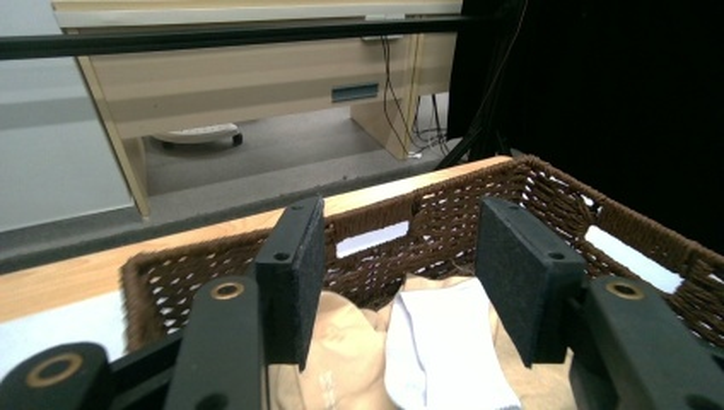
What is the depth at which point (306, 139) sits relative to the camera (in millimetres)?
2029

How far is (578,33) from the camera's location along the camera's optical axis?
1.296 metres

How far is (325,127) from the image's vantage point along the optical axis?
216.3cm

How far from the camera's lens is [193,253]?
0.853 ft

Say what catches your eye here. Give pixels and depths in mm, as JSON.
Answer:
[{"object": "white sock", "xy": [444, 340], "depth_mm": 309}, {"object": "beige sock", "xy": [345, 363], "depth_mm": 293}, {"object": "basket", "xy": [545, 187], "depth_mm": 379}]

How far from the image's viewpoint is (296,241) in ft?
0.257

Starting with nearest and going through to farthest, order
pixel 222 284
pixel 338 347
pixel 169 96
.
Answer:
1. pixel 222 284
2. pixel 338 347
3. pixel 169 96

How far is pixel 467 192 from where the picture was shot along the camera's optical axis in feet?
1.212

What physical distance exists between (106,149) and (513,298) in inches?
57.99

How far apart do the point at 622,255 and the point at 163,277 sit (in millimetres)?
378

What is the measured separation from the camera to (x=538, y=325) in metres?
0.074

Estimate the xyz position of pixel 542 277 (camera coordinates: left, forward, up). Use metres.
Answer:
(-0.035, 0.071, -0.014)

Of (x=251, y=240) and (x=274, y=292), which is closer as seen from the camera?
(x=274, y=292)

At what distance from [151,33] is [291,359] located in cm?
104.5

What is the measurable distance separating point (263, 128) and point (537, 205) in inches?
75.38

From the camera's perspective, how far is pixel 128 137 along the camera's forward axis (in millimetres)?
1280

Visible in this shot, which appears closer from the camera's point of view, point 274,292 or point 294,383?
point 274,292

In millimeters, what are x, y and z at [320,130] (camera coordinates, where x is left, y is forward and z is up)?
(244, 2131, 428)
